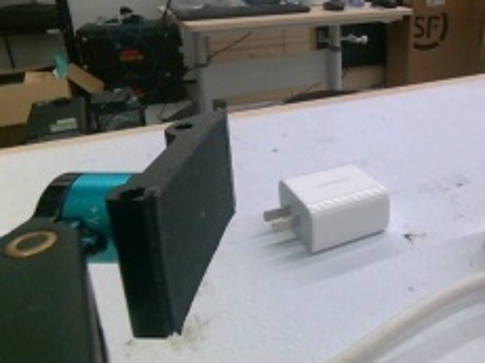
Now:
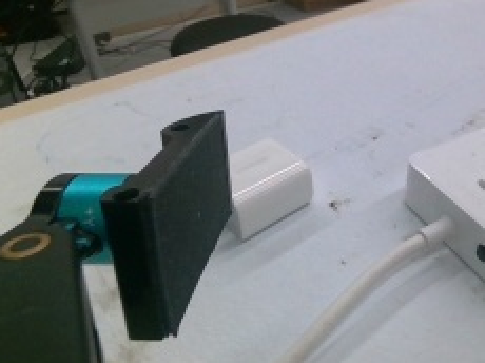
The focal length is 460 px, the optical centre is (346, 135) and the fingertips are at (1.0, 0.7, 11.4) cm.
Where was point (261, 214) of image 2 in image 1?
[333, 228]
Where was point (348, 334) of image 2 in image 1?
[408, 356]
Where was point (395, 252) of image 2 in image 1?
[466, 281]
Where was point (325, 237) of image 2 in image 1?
[396, 263]
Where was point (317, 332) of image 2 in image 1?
[373, 341]
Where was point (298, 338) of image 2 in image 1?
[352, 344]
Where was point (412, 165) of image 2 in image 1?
out of view
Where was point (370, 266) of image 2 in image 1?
[436, 291]
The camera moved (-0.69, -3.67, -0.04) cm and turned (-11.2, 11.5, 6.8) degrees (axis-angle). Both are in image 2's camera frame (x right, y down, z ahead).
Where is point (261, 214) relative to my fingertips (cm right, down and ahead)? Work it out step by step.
Same point in image 1: (333, 228)
Lens distortion: small
Corrected for the turn = (333, 228) rotated by (11.2, -11.5, -6.8) degrees = (246, 144)
Disparity in y = 144 - 214 = -70 px
Pixels from centre = 144 - 135 = 9 px
Depth = (focal length · move down - pixels from centre · move ahead) / disparity = (460 · (-3.67) - 9 · (-0.04)) / (-70) = (-1688.2 - (-0.36)) / (-70) = -1687.84 / (-70) = 24.1 cm
Right of the camera = (x - centre x) · depth / focal length = (261 - 346) · 24.1 / 460 = -4.5 cm
Down from the camera = (y - centre y) · depth / focal length = (214 - 135) · 24.1 / 460 = 4.1 cm
From the fingertips = (right, down, depth) - fingertips = (-4.5, 4.1, 24.1) - (1.0, 0.7, 11.4) = (-5.5, 3.4, 12.7) cm
Between the fingers? no
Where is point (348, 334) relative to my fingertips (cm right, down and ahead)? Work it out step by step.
Same point in image 1: (408, 356)
Lens distortion: small
Corrected for the turn = (408, 356) rotated by (11.2, -11.5, -6.8) degrees = (333, 249)
Disparity in y = 249 - 334 = -85 px
Pixels from centre = 249 - 135 = 114 px
Depth = (focal length · move down - pixels from centre · move ahead) / disparity = (460 · (-3.67) - 114 · (-0.04)) / (-85) = (-1688.2 - (-4.56)) / (-85) = -1683.64 / (-85) = 19.8 cm
Right of the camera = (x - centre x) · depth / focal length = (348 - 346) · 19.8 / 460 = 0.1 cm
Down from the camera = (y - centre y) · depth / focal length = (334 - 135) · 19.8 / 460 = 8.6 cm
From the fingertips = (right, down, depth) - fingertips = (0.1, 8.6, 19.8) - (1.0, 0.7, 11.4) = (-0.9, 7.9, 8.4) cm
Between the fingers? no
